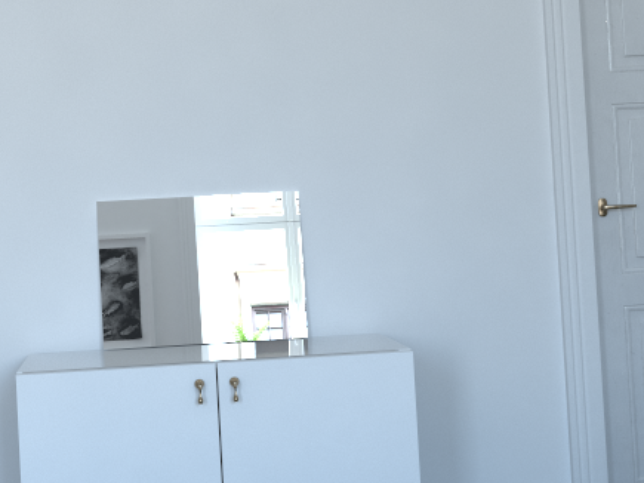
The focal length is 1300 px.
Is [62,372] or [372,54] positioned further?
[372,54]

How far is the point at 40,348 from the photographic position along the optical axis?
14.5 ft

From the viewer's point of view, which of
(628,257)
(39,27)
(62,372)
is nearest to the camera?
(62,372)

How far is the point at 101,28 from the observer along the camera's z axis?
14.5 feet

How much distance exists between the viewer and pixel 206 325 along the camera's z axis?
4.45 meters

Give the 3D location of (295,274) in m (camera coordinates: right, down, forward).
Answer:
(-0.09, 0.11, 4.50)

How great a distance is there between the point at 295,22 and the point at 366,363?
1.26m

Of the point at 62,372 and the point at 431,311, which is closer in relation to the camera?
the point at 62,372

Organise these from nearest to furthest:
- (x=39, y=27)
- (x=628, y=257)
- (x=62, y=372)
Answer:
(x=62, y=372), (x=39, y=27), (x=628, y=257)

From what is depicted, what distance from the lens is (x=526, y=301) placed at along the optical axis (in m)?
4.65

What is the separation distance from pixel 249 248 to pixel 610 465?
4.94ft

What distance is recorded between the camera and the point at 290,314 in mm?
4488

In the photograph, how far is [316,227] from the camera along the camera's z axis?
4.54 metres

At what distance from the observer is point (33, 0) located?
4376 millimetres

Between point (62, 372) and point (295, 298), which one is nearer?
point (62, 372)

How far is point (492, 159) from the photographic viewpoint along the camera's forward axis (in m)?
4.63

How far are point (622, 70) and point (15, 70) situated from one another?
2.15 metres

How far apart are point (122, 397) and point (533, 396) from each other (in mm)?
1539

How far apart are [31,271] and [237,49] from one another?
41.0 inches

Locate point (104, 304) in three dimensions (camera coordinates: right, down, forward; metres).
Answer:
(-0.74, 0.21, 4.40)

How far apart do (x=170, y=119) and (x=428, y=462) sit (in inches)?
58.5

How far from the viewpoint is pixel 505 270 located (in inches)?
183

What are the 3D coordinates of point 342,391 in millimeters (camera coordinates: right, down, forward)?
(59, 452, 3997)
